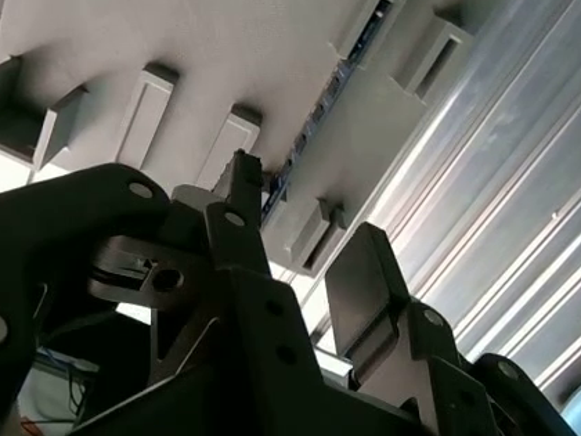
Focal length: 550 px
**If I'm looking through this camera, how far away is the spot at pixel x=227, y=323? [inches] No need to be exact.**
3 in

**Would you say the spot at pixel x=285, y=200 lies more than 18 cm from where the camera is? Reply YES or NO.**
YES

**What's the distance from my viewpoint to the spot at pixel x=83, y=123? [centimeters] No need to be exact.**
29 cm

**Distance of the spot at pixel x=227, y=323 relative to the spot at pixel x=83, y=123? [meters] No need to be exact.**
0.23 m

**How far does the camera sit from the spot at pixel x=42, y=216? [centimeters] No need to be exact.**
9 cm

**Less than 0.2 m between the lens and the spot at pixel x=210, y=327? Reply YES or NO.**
YES

